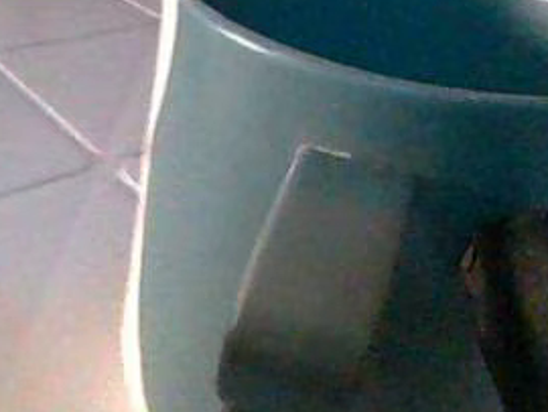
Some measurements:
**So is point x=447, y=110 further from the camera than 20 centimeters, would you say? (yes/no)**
no

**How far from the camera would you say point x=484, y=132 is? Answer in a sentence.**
The z-distance from the camera to point x=484, y=132 is 10.3 centimeters.

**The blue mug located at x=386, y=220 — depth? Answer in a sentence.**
The depth of the blue mug located at x=386, y=220 is 9.3 centimeters.

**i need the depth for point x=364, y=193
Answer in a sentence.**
From the viewpoint of this photo, point x=364, y=193 is 9.8 centimeters away.

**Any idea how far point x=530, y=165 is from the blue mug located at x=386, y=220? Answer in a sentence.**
The direct distance between point x=530, y=165 and the blue mug located at x=386, y=220 works out to 2.5 centimeters.

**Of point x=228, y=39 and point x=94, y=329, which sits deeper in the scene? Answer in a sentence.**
When point x=228, y=39 and point x=94, y=329 are compared by camera distance, the farther is point x=94, y=329.

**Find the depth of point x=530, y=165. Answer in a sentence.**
Point x=530, y=165 lies at roughly 10.7 centimeters from the camera.

